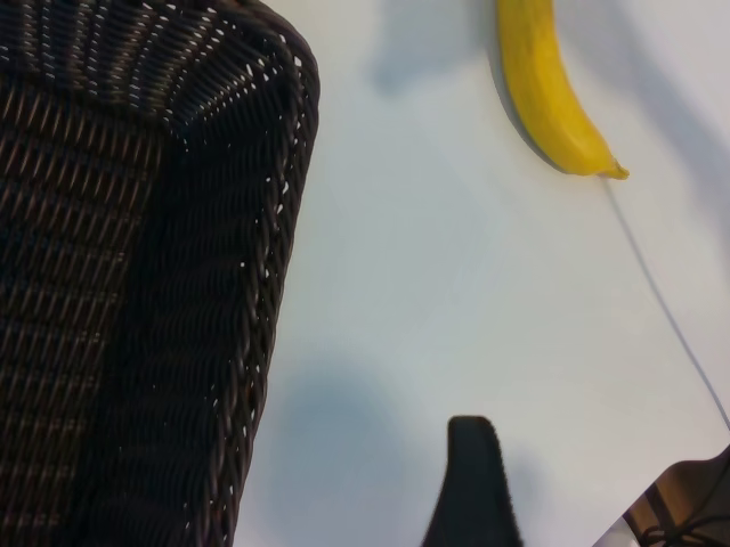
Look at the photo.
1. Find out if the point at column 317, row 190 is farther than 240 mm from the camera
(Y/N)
Y
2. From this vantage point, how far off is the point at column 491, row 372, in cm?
40.8 cm
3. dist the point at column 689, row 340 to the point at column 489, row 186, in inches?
9.9 in
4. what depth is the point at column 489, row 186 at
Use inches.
17.2 in
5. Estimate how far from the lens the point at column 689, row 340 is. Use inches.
20.9 in
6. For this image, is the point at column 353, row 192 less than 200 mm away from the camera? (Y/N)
N
